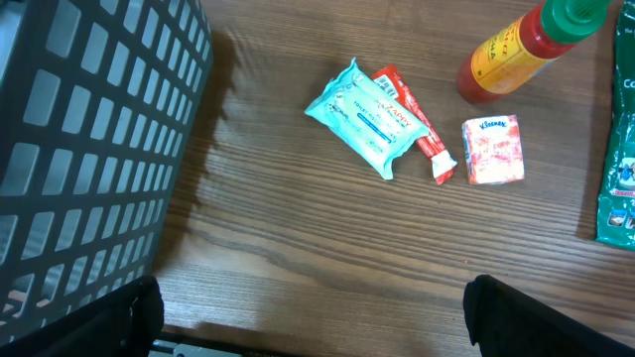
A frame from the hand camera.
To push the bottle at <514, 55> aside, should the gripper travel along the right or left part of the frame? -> right
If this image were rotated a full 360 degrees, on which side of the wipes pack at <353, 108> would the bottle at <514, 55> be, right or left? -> right
